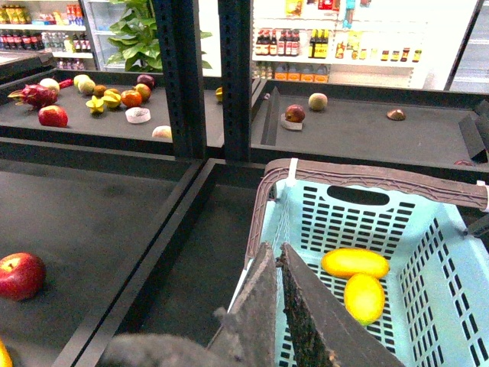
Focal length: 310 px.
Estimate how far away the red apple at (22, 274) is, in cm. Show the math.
Actual size ≈ 8.4 cm
Opposite edges: (22, 251), (22, 300)
Apparent size = 300 − 251 = 49 px
Depth = focal length × actual size ÷ apparent size = 310 × 8.4 ÷ 49 = 53.1 cm
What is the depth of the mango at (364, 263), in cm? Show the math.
Actual size ≈ 11.8 cm
Opposite edges: (320, 263), (388, 263)
Apparent size = 388 − 320 = 68 px
Depth = focal length × actual size ÷ apparent size = 310 × 11.8 ÷ 68 = 53.8 cm
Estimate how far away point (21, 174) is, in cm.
90.9
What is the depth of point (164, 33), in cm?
68.9
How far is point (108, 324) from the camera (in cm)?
44.7
